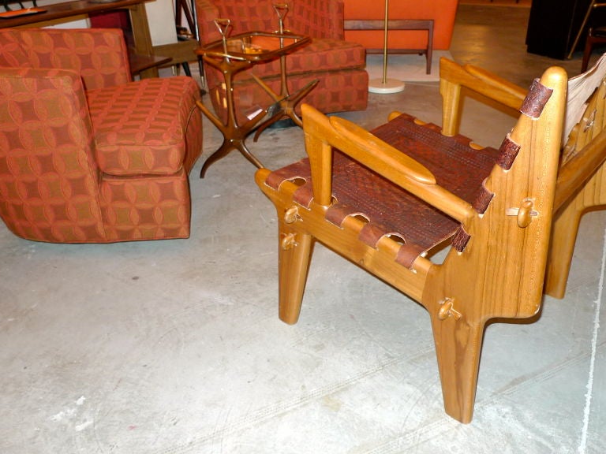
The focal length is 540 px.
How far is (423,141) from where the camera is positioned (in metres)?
1.66

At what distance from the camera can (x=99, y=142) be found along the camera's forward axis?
1.97 m

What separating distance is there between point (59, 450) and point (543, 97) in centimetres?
138

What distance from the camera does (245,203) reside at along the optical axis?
243 centimetres

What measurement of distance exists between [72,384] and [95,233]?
655mm

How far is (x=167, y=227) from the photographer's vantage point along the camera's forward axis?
2.08 m

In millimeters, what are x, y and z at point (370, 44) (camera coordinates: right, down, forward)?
(544, -1468, 4319)

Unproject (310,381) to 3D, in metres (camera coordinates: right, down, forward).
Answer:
(0.02, 0.45, 1.55)

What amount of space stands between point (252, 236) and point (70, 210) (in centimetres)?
68

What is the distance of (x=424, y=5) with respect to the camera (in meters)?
4.06

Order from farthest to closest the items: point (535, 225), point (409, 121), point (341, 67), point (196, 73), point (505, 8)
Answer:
point (505, 8) → point (196, 73) → point (341, 67) → point (409, 121) → point (535, 225)

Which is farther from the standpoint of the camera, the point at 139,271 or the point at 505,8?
the point at 505,8

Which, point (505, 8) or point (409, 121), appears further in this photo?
point (505, 8)

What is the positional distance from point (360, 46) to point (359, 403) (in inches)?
91.3

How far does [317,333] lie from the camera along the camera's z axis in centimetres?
172

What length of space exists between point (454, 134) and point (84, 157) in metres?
1.25

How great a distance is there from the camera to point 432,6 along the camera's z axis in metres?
4.07

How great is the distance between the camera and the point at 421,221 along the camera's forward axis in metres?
1.35

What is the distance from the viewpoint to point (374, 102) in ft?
11.7

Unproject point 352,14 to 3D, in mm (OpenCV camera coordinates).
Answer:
(378, -1623, 4108)

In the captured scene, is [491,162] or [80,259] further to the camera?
[80,259]

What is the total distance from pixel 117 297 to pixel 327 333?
2.45 ft

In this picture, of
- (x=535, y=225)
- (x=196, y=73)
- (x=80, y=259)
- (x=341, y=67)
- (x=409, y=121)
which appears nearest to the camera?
(x=535, y=225)
